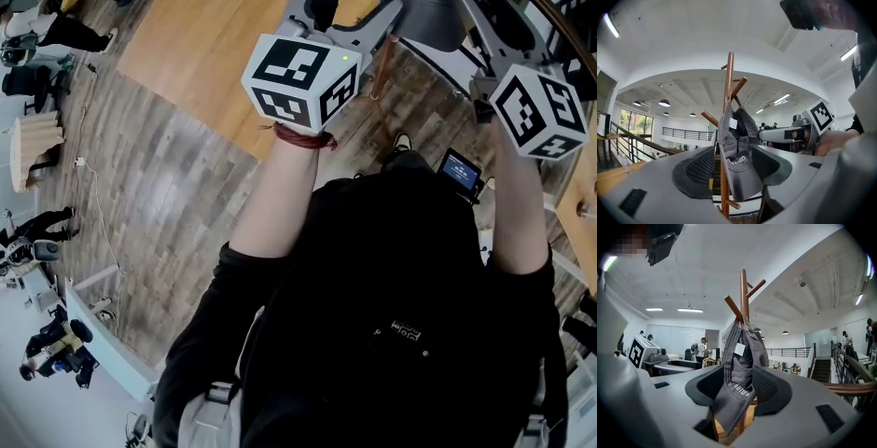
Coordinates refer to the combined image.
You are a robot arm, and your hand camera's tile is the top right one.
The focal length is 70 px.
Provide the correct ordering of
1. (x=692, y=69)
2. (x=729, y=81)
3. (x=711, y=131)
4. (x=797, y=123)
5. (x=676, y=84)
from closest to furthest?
(x=797, y=123), (x=729, y=81), (x=692, y=69), (x=676, y=84), (x=711, y=131)

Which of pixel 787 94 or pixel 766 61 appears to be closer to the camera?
pixel 766 61

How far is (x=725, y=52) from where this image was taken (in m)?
1.06

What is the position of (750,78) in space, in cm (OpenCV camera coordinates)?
(22.9, -57.5, 111.5)

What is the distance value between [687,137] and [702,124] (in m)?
1.98

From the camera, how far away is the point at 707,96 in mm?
4175

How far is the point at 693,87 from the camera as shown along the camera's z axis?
330.9cm

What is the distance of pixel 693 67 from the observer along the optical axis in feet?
2.85

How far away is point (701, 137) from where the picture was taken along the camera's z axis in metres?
5.60

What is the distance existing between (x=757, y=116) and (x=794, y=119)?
606.9 centimetres

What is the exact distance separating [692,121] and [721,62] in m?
6.10

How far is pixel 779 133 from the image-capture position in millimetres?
133

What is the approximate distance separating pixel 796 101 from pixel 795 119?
192.65 inches

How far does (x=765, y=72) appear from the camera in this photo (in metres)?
1.06

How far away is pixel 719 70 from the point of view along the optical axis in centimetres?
94.2

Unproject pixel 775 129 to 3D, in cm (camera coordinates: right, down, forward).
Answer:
(8.6, 4.0, 14.1)

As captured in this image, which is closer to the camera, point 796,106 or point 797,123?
point 797,123
